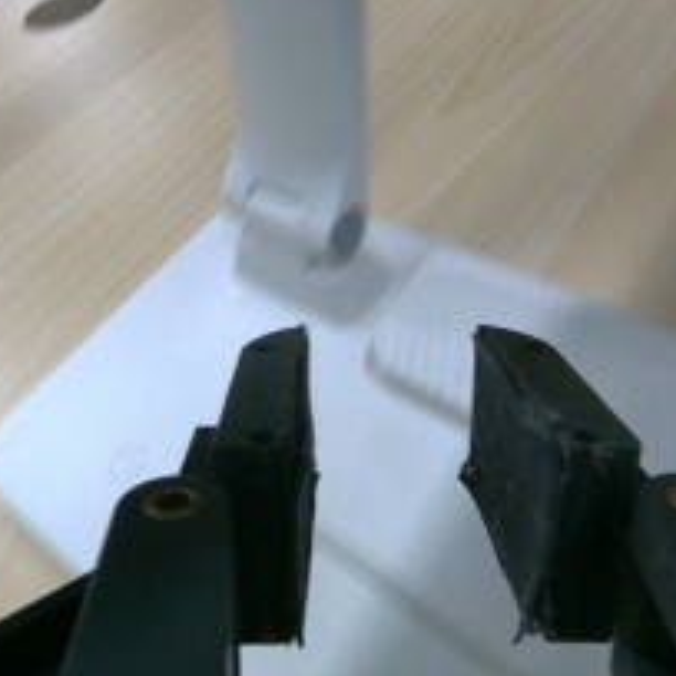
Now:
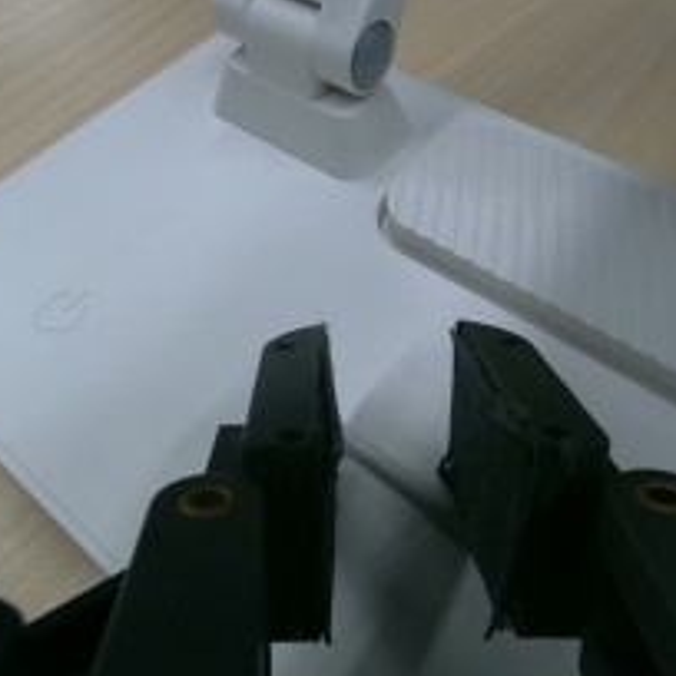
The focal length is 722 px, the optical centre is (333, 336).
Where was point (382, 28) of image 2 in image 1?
[350, 216]
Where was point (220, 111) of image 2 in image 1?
[238, 273]
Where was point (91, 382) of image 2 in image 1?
hidden
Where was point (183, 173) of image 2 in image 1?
[213, 331]
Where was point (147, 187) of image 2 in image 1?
[186, 346]
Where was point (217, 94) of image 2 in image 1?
[234, 260]
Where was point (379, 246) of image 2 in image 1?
[370, 383]
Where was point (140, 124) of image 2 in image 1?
[177, 290]
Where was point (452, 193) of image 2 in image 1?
[424, 335]
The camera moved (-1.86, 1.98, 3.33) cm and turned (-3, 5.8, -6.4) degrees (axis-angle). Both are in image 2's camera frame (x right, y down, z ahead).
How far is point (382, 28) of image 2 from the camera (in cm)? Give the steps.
Same point in image 1: (350, 216)
Lens distortion: small
With the camera's turn undone = (350, 216) rotated by (3, -5.8, 6.4) degrees = (292, 175)
Shift in y = 175 - 28 = 147 px
Pixels from centre = 175 - 336 = -161 px
Depth = (focal length * move down - pixels from centre * move ahead) / shift = (722 * 1.98 - (-161) * 3.33) / 147 = (1429.56 - (-536.13)) / 147 = 1965.69 / 147 = 13.4 cm
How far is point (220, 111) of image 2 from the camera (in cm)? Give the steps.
Same point in image 1: (238, 273)
Lens distortion: small
With the camera's turn undone = (238, 273) rotated by (3, -5.8, 6.4) degrees = (172, 219)
Shift in y = 219 - 111 = 108 px
Pixels from centre = 219 - 336 = -117 px
Depth = (focal length * move down - pixels from centre * move ahead) / shift = (722 * 1.98 - (-117) * 3.33) / 108 = (1429.56 - (-389.61)) / 108 = 1819.17 / 108 = 16.8 cm
